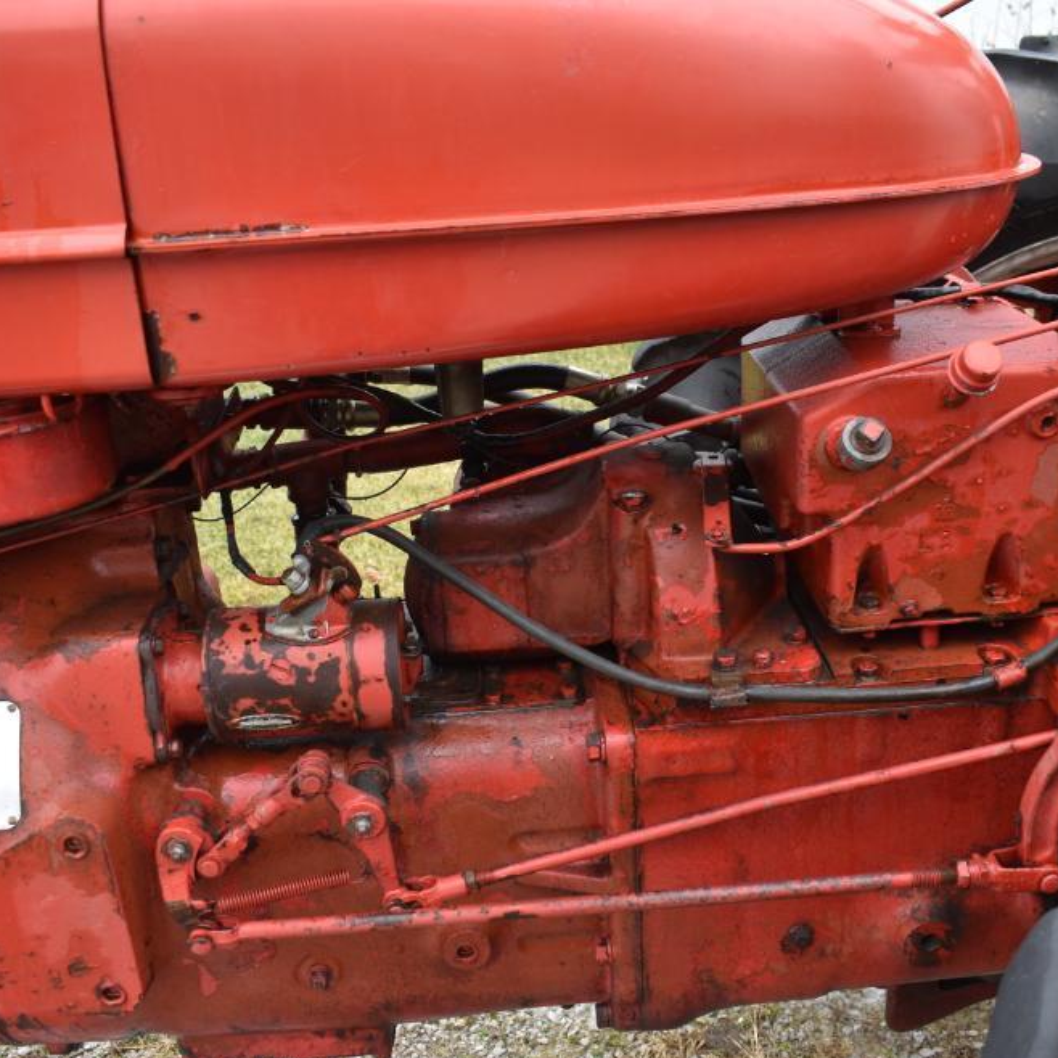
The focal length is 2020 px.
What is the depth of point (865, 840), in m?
1.914
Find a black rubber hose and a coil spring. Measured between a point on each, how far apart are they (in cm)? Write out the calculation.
Black rubber hose: at (745, 693), depth ≈ 180.9 cm
Coil spring: at (283, 893), depth ≈ 183.0 cm
Difference in the image plane ≈ 45.6 cm
Depth difference = 183.0 - 180.9 = 2.1 cm
Straight-line distance = √(difference in the image plane² + depth difference²) = √(45.6² + 2.1²) = 45.6 cm
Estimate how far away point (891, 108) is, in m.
1.668
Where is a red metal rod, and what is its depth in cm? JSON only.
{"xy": [700, 422], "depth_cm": 177.6}
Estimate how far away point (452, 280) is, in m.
1.599
